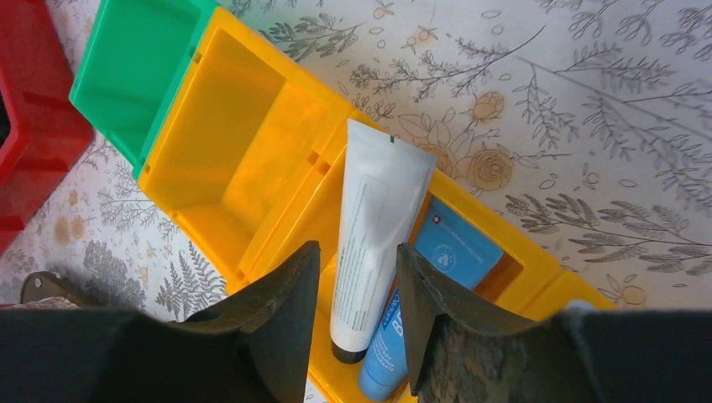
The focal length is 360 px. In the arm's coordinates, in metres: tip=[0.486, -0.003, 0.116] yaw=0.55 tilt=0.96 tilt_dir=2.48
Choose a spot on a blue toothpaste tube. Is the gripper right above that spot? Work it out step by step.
Blue toothpaste tube: at (453, 245)
Going straight down, the gripper lands at: (431, 231)
Gap right in the picture ≈ 0.029 m
Gap up in the picture ≈ -0.002 m
Picture right, in the arm's axes = (cos(yaw), sin(yaw)) = (cos(0.55), sin(0.55)) = (0.853, 0.523)
Picture up, in the arm's axes = (-sin(yaw), cos(yaw)) = (-0.523, 0.853)
Move = gap right * picture right + gap up * picture up = 0.029 * (0.853, 0.523) + (-0.002) * (-0.523, 0.853) = (0.026, 0.013) m
Goal = tip + move = (0.486, -0.003) + (0.026, 0.013) = (0.512, 0.010) m
Distance to move = sqrt(0.026^2 + 0.013^2) = 0.029 m
Lined up (within 0.02 m)? 0.029 >= 0.02, so no
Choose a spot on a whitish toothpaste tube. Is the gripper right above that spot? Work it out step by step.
Whitish toothpaste tube: at (389, 165)
Going straight down, the gripper lands at: (431, 231)
Gap right in the picture ≈ 0.004 m
Gap up in the picture ≈ 0.036 m
Picture right, in the arm's axes = (cos(yaw), sin(yaw)) = (cos(0.55), sin(0.55)) = (0.853, 0.523)
Picture up, in the arm's axes = (-sin(yaw), cos(yaw)) = (-0.523, 0.853)
Move = gap right * picture right + gap up * picture up = 0.004 * (0.853, 0.523) + 0.036 * (-0.523, 0.853) = (-0.015, 0.033) m
Goal = tip + move = (0.486, -0.003) + (-0.015, 0.033) = (0.471, 0.030) m
Distance to move = sqrt((-0.015)^2 + 0.033^2) = 0.036 m
Lined up (within 0.02 m)? 0.036 >= 0.02, so no
